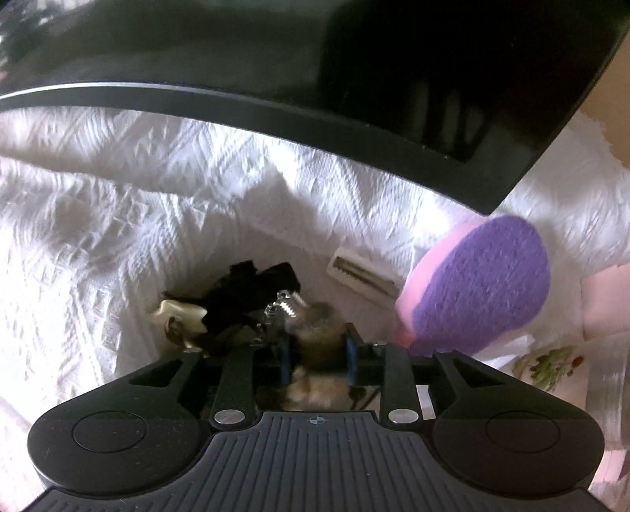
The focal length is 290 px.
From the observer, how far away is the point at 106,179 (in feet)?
0.483

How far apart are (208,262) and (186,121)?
0.325 ft

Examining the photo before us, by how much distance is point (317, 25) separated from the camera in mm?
63

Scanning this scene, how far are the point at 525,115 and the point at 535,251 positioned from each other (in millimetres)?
99

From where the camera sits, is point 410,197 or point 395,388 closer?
point 395,388

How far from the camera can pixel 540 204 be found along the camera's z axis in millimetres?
164

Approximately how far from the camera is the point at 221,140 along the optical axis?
0.168 metres

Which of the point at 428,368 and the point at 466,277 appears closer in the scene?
the point at 428,368

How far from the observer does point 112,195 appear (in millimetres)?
143

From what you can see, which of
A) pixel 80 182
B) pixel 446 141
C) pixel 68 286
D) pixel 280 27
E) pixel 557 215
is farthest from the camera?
pixel 557 215

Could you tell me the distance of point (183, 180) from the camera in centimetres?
16.1

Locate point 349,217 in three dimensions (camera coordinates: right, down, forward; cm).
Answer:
(1.8, -2.5, 17.4)

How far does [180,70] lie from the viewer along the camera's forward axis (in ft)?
0.261

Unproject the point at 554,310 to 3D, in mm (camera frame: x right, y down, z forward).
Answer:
(199, 43, 187)

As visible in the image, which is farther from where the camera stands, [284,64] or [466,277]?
[466,277]

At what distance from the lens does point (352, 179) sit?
0.170m

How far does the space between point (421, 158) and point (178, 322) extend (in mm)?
127

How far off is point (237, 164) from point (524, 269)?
178 mm

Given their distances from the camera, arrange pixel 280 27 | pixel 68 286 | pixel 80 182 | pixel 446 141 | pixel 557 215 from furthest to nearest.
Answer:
pixel 557 215, pixel 80 182, pixel 68 286, pixel 446 141, pixel 280 27

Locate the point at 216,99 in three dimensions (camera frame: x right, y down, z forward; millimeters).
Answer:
(-37, -58, 90)

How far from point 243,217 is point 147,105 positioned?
8.4 centimetres

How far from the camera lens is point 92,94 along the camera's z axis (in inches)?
3.41

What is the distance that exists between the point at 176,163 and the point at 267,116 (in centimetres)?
9.9
